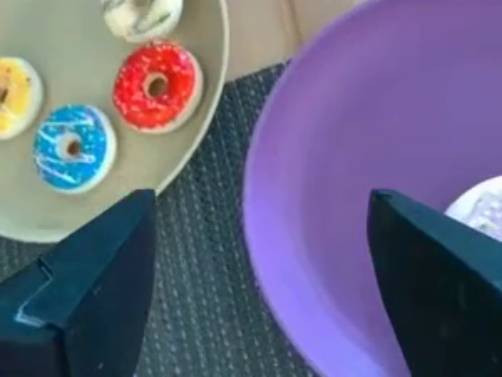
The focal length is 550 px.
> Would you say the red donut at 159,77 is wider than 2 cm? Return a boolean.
True
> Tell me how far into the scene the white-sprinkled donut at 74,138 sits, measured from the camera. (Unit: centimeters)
29.7 cm.
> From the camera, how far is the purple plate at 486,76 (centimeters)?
25.2 cm.
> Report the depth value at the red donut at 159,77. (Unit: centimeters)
29.1 cm.
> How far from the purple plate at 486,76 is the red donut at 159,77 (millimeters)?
160 mm.
